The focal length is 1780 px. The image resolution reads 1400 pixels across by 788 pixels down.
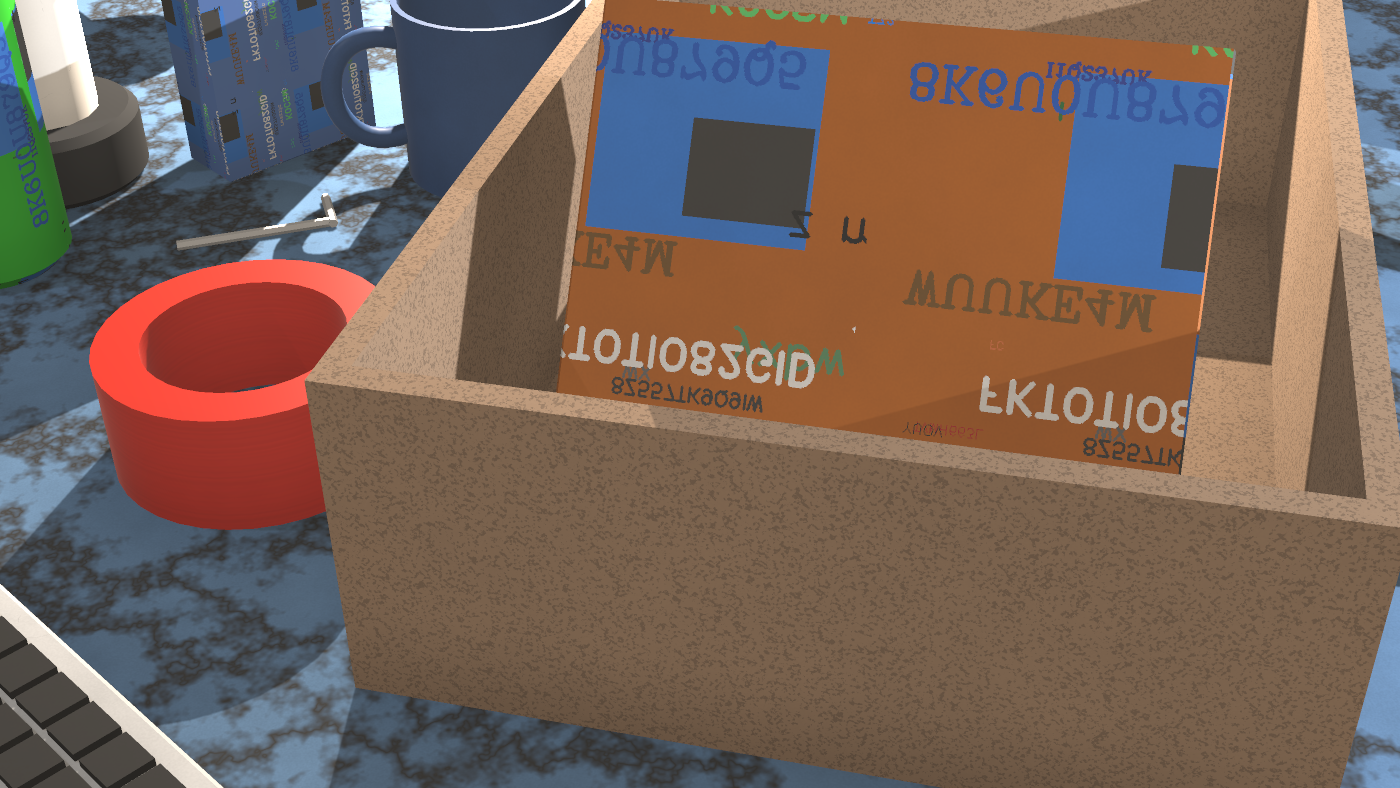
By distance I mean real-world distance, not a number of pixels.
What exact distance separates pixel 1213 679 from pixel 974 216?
0.535ft

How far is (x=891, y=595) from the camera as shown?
0.501m

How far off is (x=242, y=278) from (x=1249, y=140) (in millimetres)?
449

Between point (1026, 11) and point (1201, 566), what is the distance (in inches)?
15.68

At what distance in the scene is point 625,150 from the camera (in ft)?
1.928

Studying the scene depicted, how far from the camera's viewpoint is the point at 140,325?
2.194 feet

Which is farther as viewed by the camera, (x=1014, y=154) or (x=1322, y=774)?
(x=1014, y=154)

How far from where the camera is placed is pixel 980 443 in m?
0.563

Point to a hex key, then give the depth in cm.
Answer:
(265,231), 81.8 cm

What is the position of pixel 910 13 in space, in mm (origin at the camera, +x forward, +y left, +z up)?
(817, -96, 174)

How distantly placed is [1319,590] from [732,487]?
0.157 m

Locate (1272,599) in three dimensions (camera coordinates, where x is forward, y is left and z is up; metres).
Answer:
(0.470, -0.151, -0.054)

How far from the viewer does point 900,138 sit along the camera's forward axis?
569mm

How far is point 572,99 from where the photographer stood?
694 millimetres

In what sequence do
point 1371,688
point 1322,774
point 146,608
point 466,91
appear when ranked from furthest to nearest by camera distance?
point 466,91, point 146,608, point 1371,688, point 1322,774

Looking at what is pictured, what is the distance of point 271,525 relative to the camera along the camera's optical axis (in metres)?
0.645

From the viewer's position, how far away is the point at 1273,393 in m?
0.700

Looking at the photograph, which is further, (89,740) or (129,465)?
(129,465)
